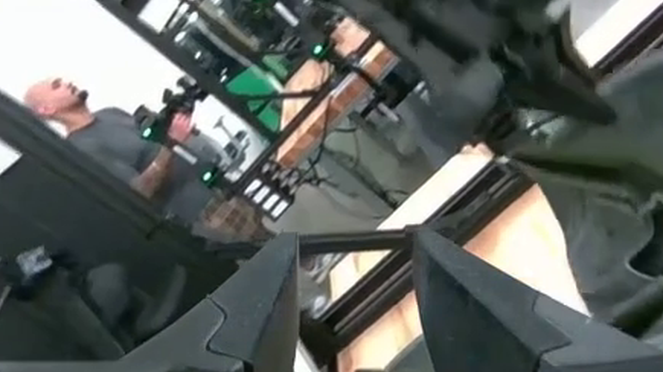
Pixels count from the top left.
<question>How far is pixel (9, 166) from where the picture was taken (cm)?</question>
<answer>about 290.7 centimetres</answer>
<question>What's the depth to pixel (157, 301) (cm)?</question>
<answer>about 272.0 centimetres</answer>
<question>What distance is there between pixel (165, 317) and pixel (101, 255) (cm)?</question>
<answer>about 73.6 centimetres</answer>
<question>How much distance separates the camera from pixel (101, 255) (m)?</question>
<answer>about 2.923 metres</answer>
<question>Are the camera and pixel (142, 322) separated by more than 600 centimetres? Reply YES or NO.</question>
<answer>NO</answer>
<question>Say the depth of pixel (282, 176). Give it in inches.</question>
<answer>about 69.6 inches</answer>
